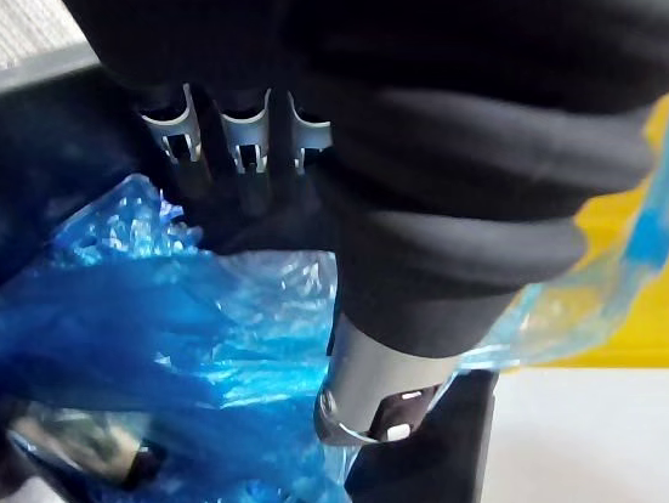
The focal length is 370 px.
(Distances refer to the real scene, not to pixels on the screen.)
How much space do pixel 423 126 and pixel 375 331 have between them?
49 millimetres

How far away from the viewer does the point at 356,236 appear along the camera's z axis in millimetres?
66

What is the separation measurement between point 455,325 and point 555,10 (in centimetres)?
5.4

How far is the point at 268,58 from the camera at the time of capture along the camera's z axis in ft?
0.212

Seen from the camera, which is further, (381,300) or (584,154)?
(381,300)

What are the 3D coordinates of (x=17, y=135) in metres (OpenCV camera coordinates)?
(-0.079, -0.029, 0.090)

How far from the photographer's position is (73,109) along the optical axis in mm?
95

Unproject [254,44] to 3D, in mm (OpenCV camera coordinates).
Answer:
(-14, -36, 64)

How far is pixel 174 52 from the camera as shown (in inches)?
2.58

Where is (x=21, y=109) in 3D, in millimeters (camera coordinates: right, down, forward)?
(-73, -33, 84)

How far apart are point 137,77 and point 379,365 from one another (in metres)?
0.079

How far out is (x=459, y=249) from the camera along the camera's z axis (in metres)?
0.063

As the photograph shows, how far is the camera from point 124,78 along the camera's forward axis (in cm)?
6.6

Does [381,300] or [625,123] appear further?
[381,300]

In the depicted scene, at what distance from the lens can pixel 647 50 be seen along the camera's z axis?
0.047 meters

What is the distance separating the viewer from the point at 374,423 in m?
0.103

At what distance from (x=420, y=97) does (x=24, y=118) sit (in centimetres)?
9.4

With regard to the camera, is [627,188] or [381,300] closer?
[627,188]

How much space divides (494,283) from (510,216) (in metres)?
0.015

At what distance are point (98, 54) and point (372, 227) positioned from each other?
56 millimetres

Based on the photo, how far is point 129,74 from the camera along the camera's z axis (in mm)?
66
